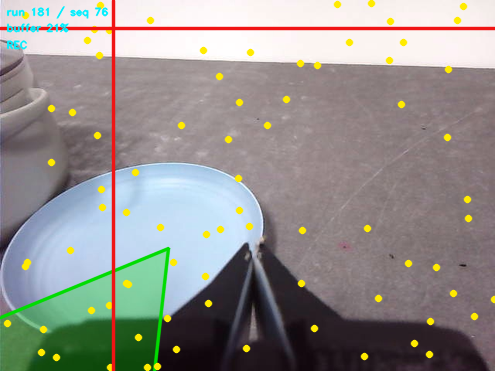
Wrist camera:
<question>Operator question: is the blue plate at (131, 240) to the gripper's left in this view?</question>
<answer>yes</answer>
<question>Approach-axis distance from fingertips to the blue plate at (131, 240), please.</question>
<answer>around 6.0 in</answer>
